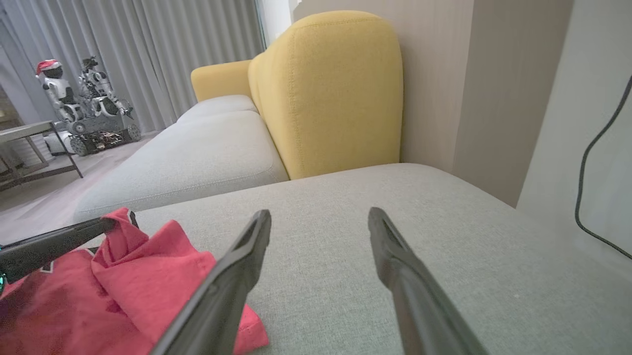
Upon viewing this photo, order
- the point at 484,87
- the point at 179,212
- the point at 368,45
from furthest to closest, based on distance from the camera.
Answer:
the point at 368,45
the point at 484,87
the point at 179,212

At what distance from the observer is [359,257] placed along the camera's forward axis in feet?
0.895

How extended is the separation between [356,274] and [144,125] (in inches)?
159.47

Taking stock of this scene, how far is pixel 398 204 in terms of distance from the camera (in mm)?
364

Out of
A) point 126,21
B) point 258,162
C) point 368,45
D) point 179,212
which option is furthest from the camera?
point 126,21

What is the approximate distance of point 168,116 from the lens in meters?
3.345

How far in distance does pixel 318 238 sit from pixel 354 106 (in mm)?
386

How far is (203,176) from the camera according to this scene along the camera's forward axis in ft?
2.095

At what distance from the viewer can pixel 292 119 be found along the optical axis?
0.582 metres

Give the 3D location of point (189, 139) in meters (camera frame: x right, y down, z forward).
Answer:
(-0.478, -0.217, 0.913)

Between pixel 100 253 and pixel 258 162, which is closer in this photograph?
pixel 100 253

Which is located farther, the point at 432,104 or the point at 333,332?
the point at 432,104

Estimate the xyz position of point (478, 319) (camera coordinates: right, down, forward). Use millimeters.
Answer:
(138, 104, 202)

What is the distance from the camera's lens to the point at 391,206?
36.0 centimetres

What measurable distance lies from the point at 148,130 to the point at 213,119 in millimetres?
2783

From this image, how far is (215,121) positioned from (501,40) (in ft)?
3.833

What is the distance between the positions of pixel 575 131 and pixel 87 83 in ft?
13.007

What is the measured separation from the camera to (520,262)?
24.8 cm

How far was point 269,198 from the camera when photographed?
41.8 cm

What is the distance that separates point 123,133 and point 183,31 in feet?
4.862

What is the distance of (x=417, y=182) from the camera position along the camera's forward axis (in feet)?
1.402

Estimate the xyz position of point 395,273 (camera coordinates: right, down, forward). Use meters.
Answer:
(0.026, 0.025, 0.078)

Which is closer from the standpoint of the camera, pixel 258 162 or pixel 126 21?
pixel 258 162
